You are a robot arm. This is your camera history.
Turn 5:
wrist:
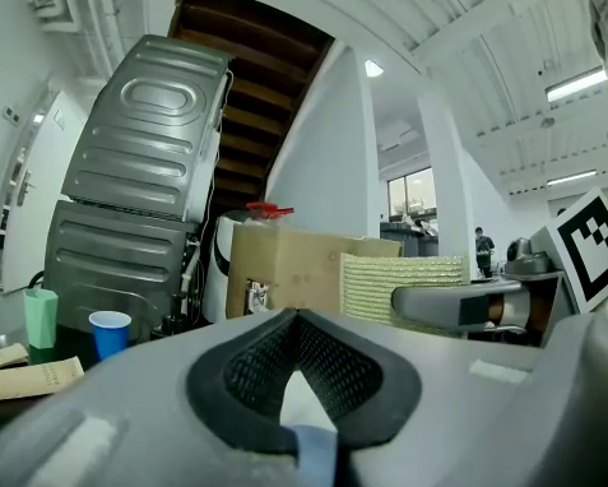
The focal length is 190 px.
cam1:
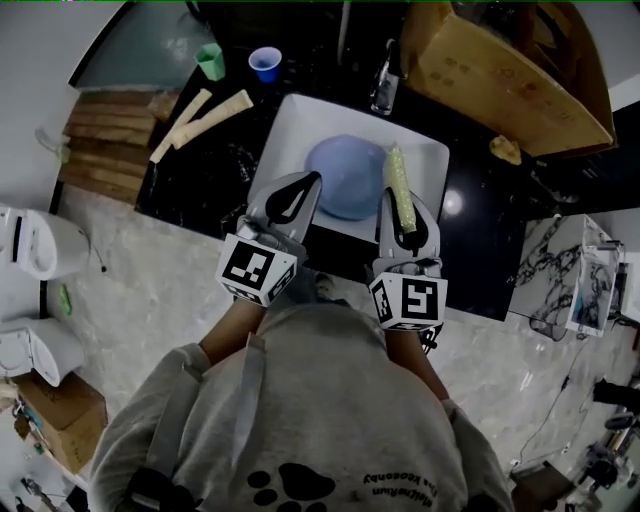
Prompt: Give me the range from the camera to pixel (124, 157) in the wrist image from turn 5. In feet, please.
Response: 1.5 ft

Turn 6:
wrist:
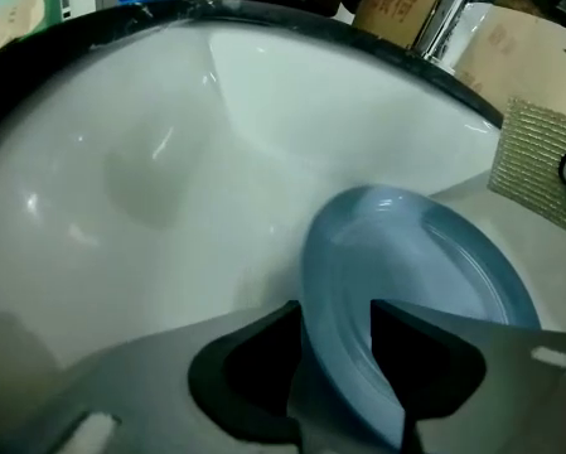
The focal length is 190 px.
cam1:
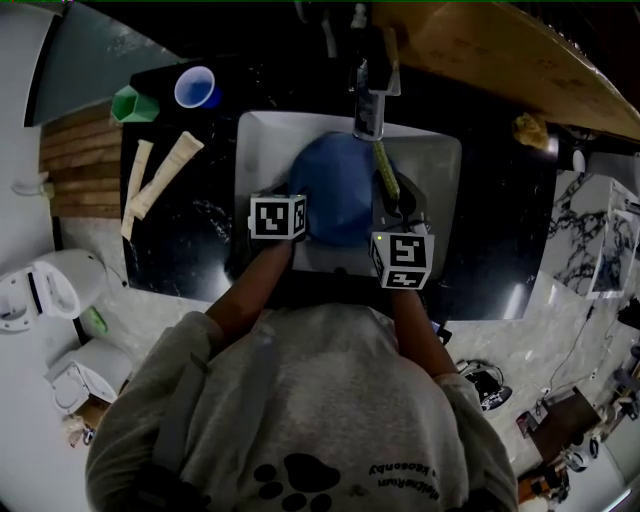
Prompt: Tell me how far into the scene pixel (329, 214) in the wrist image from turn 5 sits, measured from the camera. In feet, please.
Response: 4.0 ft

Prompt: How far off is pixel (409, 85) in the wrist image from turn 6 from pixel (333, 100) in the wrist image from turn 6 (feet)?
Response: 0.2 ft

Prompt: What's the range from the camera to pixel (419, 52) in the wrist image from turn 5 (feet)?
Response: 3.4 ft

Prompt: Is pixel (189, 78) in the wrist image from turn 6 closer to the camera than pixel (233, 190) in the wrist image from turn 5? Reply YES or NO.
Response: YES

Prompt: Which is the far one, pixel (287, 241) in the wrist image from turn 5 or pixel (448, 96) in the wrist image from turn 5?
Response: pixel (448, 96) in the wrist image from turn 5

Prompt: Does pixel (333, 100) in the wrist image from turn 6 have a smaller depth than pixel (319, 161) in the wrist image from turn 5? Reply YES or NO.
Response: YES

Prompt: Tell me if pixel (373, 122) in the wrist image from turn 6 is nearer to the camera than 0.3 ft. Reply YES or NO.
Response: NO

